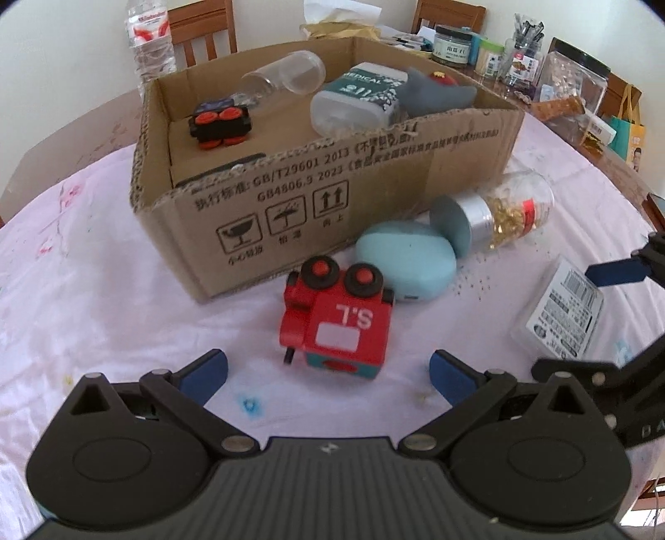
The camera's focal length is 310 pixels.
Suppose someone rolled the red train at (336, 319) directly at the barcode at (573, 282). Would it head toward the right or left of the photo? right
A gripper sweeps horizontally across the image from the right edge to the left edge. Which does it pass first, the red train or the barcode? the barcode
